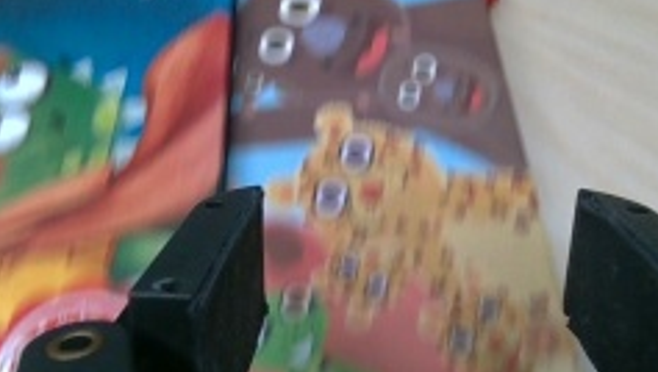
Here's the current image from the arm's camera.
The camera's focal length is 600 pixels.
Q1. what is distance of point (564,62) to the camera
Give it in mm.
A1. 193 millimetres

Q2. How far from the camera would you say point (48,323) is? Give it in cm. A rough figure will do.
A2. 12 centimetres

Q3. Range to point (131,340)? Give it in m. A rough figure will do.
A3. 0.07 metres

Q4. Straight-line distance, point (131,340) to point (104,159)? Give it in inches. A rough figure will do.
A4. 3 inches

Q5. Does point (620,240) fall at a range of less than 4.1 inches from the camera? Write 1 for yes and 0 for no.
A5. 1

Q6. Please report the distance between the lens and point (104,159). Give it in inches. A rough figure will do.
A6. 5 inches

